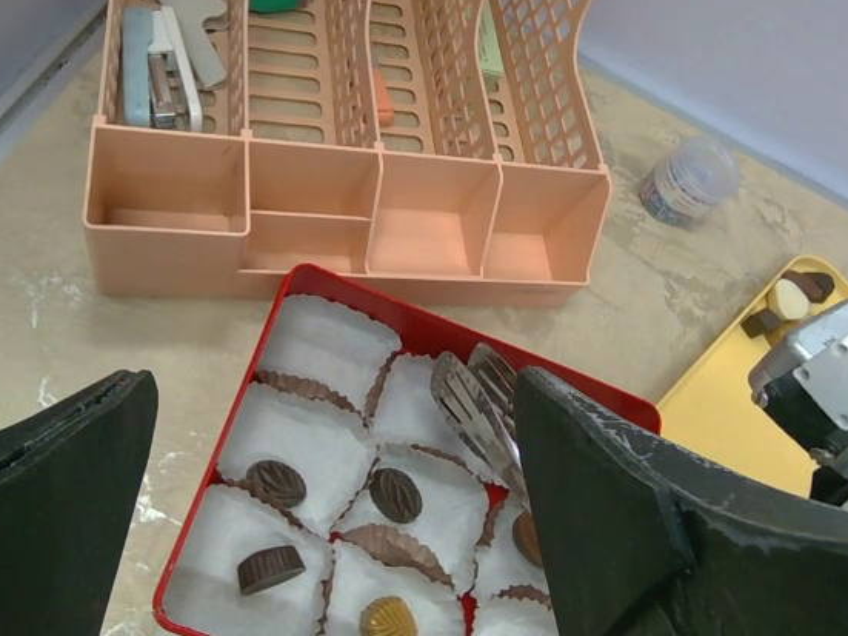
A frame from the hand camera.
Q1. How far laterally do the gripper fingers have to travel to be aligned with the red box at pixel (x=431, y=334)?
1. 48mm left
2. 48mm right
A1. 2. 48mm right

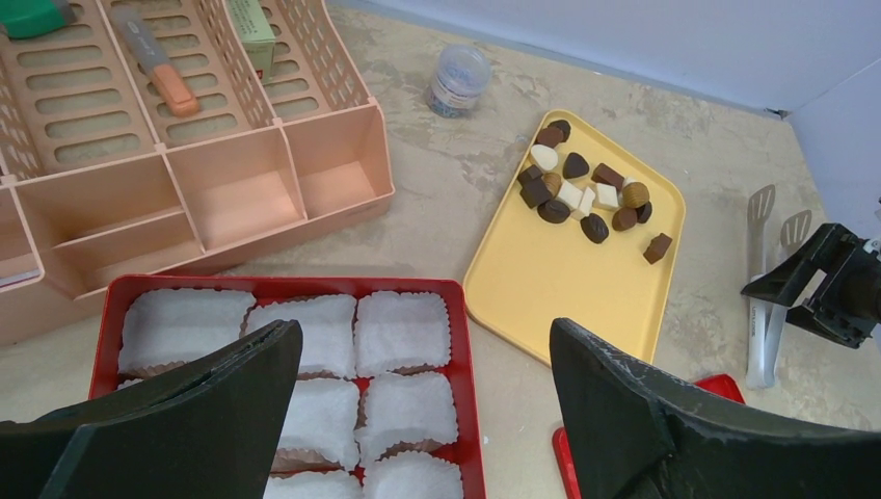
Q2. How far laterally do the gripper fingers have to travel to be aligned with the box at pixel (x=255, y=23)?
1. 161mm left
2. 161mm right
A2. 1. 161mm left

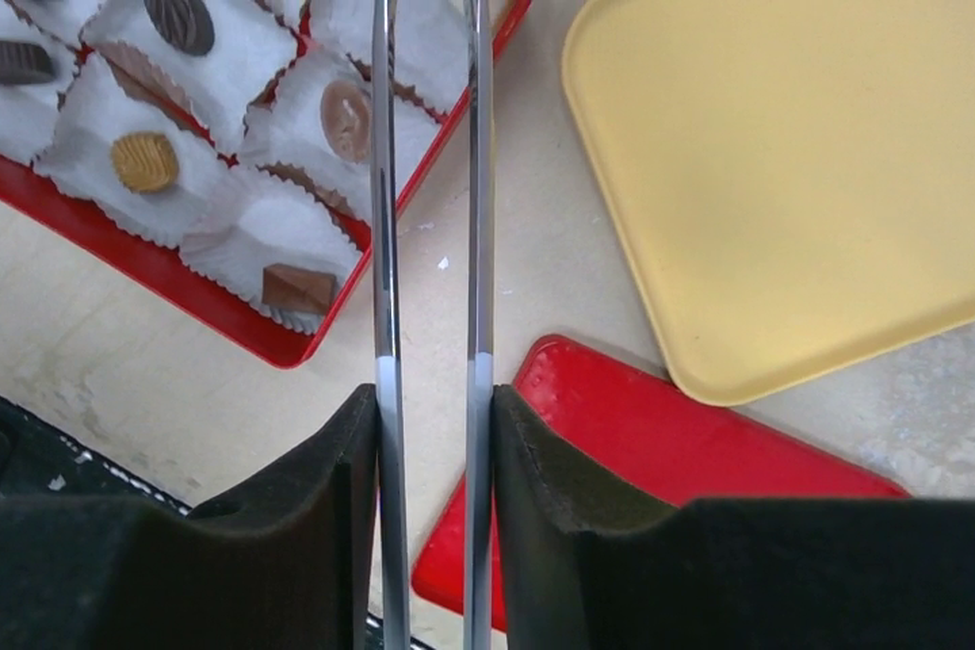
Q3. How far laterally do the gripper fingers have to travel to be aligned with the yellow tray at pixel (x=792, y=121)?
1. 168mm right
2. 168mm left
A3. 1. 168mm right

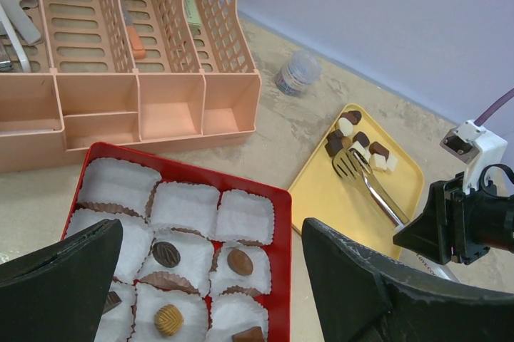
Q4. How far laterally do the gripper fingers have to travel to be aligned with the brown chocolate at pixel (x=165, y=254)?
1. 62mm right
2. 62mm left
A4. 2. 62mm left

